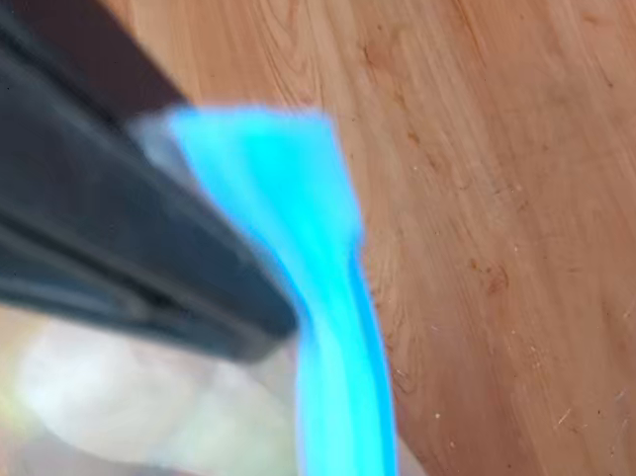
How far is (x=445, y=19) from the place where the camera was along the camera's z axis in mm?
538

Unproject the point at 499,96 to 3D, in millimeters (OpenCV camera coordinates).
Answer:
(138, -96, 512)

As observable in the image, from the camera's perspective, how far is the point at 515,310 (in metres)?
0.432

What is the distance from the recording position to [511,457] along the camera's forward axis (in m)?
0.385

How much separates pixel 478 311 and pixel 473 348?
0.081 ft

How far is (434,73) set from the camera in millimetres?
512

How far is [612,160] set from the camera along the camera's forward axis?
0.498 m

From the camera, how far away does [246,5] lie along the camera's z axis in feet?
1.696

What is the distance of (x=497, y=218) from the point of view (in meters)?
0.462

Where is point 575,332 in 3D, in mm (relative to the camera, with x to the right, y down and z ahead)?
(173, 60, 429)

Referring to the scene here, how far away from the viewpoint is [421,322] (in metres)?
0.420

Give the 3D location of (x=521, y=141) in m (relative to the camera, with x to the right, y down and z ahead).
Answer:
(0.152, -0.063, 0.495)

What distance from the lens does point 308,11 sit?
1.715 ft
